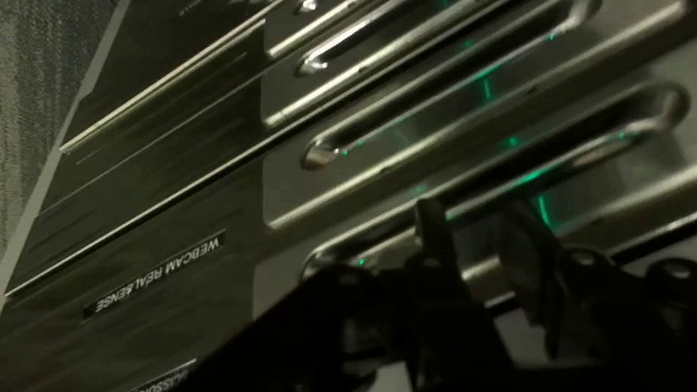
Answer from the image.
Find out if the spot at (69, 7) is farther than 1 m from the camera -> yep
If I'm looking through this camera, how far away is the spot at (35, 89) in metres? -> ~1.34 m
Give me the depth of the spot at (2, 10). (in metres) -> ~1.22 m
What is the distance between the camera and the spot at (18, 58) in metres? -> ~1.29 m
